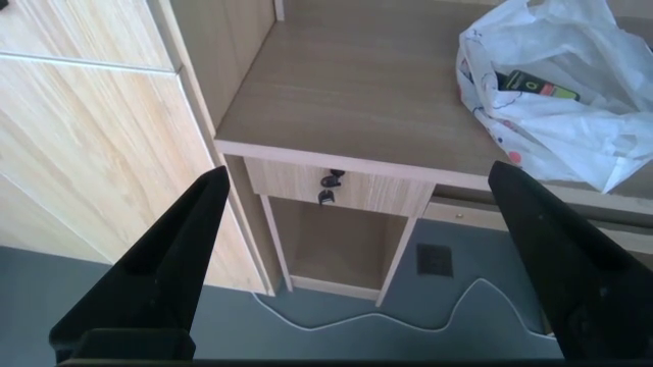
The 3D distance between the point at [636, 53] and the point at [432, 303] comes to 0.80 m.
The image puts the point at [636, 53] at a depth of 0.49 m.
Measured from the camera, the point at [417, 232] is 1.19 m away.
In this photo, of the point at [351, 51] and the point at [421, 259], the one closer to the camera is the point at [351, 51].
The point at [557, 16] has a depth from the camera of 0.52 m.
distance from the point at [417, 232] to the point at [421, 259] is roughly 0.10 m
